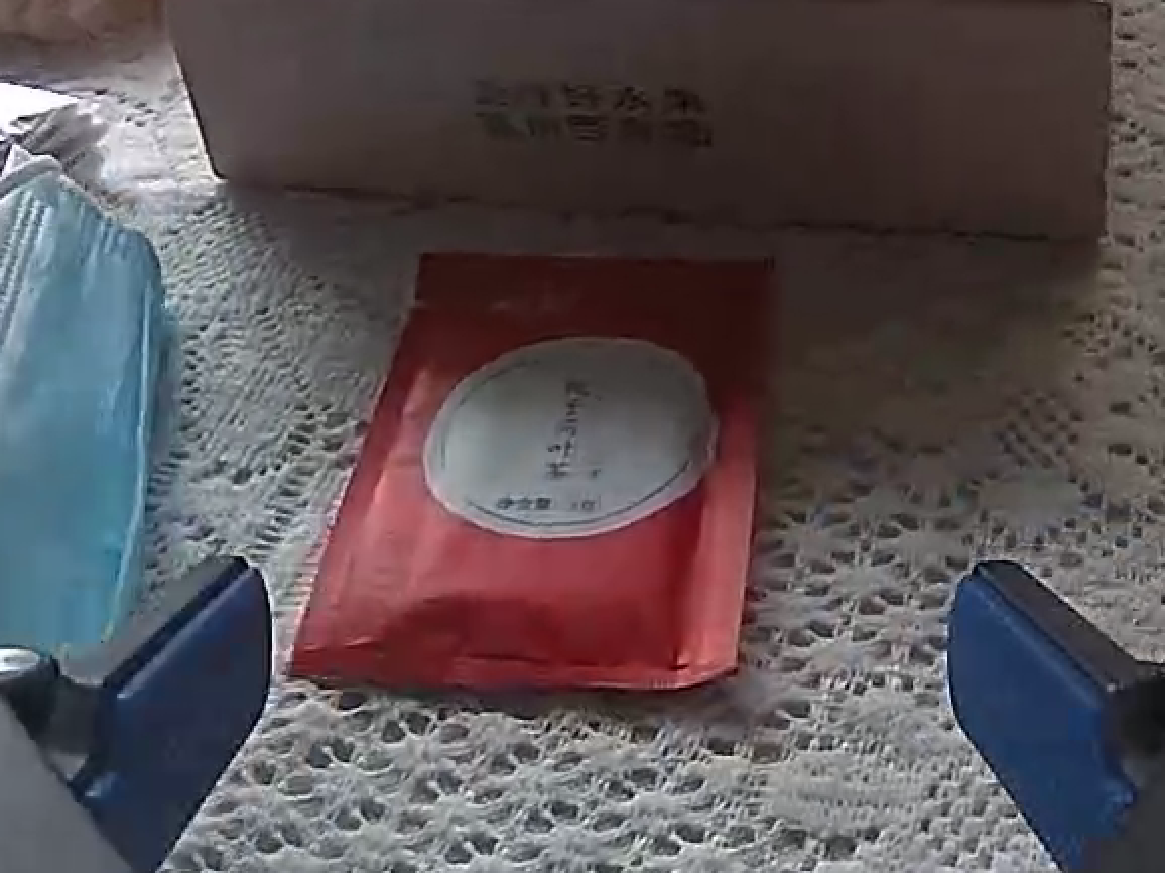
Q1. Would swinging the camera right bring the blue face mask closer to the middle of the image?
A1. no

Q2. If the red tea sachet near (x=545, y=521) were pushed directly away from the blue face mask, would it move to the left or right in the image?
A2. right

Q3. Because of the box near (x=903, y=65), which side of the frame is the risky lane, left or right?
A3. right

